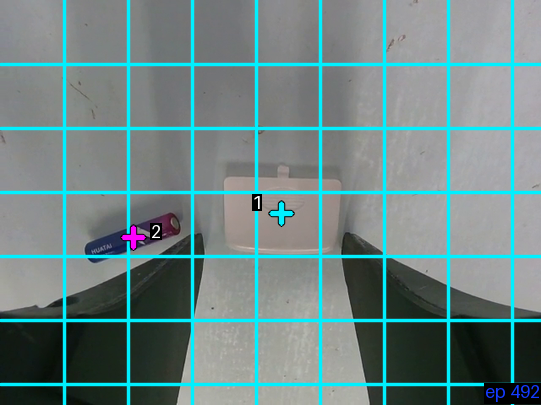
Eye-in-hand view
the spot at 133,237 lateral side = left
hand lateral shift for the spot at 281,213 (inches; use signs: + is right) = +0.2
